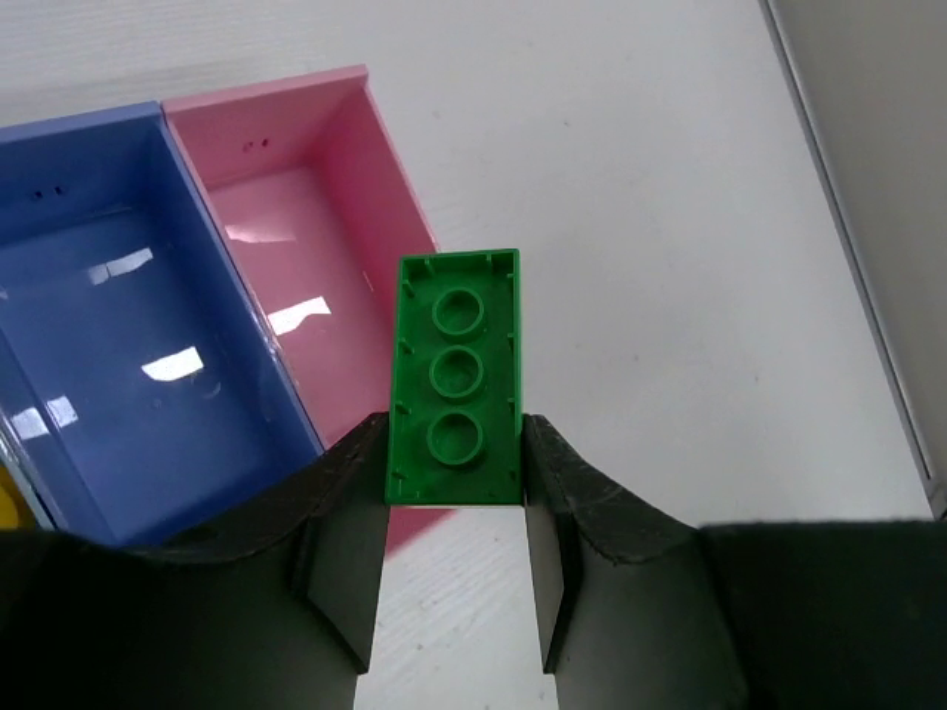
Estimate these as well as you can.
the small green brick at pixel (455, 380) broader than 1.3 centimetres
yes

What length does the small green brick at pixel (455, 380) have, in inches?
2.5 inches

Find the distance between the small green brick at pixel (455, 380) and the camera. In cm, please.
14.0 centimetres

